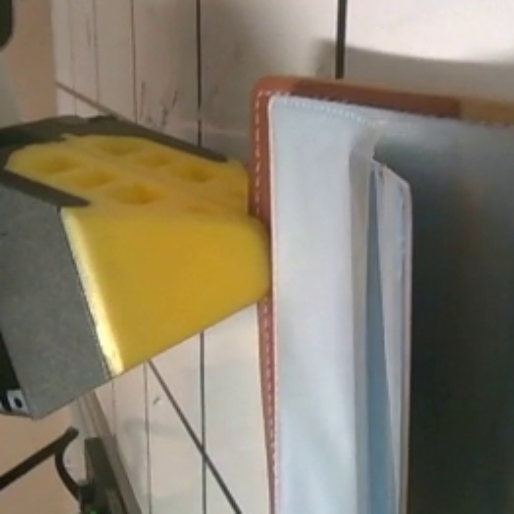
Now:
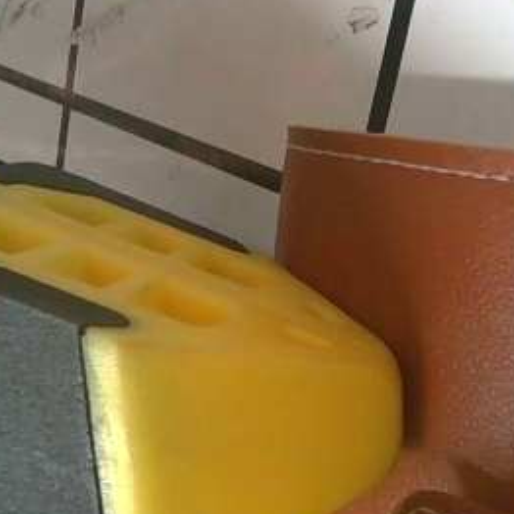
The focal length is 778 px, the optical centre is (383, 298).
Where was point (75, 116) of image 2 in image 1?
hidden
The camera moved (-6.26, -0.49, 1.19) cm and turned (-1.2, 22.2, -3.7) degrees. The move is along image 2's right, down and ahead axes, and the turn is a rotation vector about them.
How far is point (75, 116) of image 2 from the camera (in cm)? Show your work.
Same point in image 1: hidden, so can't triangulate
Depth: about 18.5 cm
